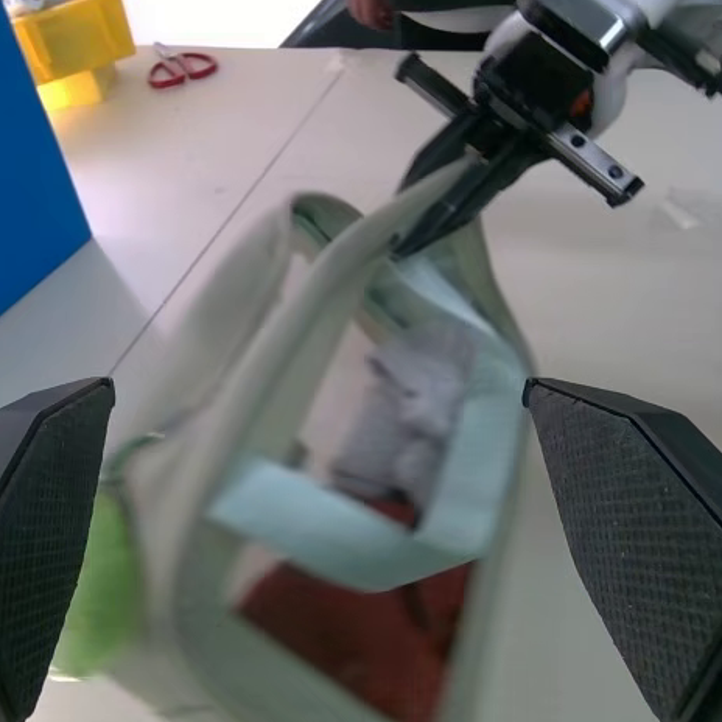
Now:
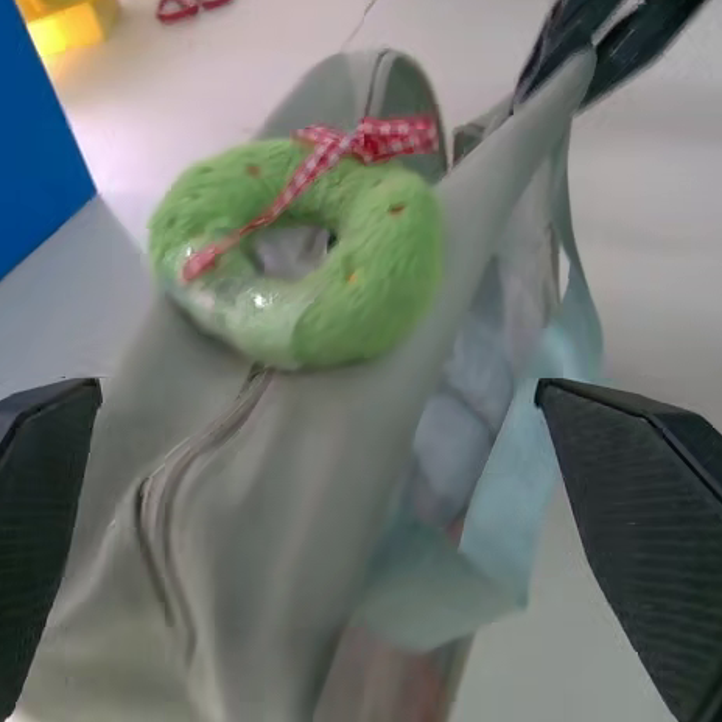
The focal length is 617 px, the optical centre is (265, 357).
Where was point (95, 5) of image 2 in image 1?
[95, 72]
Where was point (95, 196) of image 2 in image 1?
[91, 240]
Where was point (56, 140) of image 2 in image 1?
[62, 194]
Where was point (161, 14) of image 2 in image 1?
[152, 81]
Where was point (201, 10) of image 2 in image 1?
[187, 79]
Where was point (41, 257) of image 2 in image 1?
[44, 290]
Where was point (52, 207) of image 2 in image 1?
[55, 248]
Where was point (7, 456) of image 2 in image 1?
on the gripper
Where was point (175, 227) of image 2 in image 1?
moved
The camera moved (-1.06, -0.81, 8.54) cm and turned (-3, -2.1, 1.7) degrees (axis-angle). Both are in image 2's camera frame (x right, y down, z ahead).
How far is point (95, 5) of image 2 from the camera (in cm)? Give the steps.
Match in image 1: (95, 72)
Lens distortion: too large to triangulate
Depth: about 62.0 cm
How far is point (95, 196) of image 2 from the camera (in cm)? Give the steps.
Match in image 1: (91, 240)
Lens distortion: small
With the camera's turn undone = (91, 240) rotated by (3, 2.1, -1.7) degrees = (110, 212)
Parallax in y = 212 - 196 = 16 px
Pixels from centre = 212 - 357 = -145 px
Depth = (focal length * move down - pixels from centre * move ahead) / parallax = (617 * (-0.81) - (-145) * 8.54) / 16 = (-499.77 - (-1238.3)) / 16 = 738.53 / 16 = 46.2 cm
